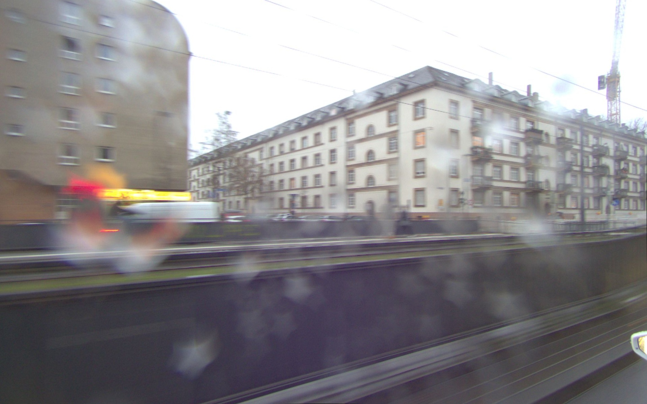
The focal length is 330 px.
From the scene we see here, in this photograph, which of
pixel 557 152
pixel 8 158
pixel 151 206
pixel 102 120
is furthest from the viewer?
pixel 557 152

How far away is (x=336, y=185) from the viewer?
4786 cm

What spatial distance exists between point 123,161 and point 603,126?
69069 millimetres

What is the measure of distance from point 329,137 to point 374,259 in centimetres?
4041

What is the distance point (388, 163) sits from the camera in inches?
1596

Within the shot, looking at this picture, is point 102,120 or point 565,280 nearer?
point 565,280

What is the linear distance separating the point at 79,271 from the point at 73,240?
158 cm

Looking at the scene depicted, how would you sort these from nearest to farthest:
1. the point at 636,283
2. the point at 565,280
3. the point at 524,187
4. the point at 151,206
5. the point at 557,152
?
the point at 565,280, the point at 636,283, the point at 151,206, the point at 524,187, the point at 557,152

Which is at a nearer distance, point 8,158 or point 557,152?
point 8,158

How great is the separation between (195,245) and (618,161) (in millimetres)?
74333

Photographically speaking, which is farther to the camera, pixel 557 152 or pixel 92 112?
pixel 557 152

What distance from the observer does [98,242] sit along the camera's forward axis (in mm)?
10086

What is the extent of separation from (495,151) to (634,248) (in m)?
40.1

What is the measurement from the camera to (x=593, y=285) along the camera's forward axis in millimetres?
4359

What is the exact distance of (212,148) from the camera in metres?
36.5

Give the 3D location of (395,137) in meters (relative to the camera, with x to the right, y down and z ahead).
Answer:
(8.30, -7.62, 39.53)

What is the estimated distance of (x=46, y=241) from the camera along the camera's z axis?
34.1ft

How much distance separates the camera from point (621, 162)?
60027 mm

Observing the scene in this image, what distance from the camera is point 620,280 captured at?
15.8 ft

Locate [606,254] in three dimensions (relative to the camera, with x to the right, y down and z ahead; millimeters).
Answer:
(3923, 674, 4648)

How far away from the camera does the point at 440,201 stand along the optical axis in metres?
34.9

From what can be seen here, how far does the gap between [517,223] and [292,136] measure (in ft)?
132

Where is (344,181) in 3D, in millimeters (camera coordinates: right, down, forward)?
(2568, -3103, 46376)
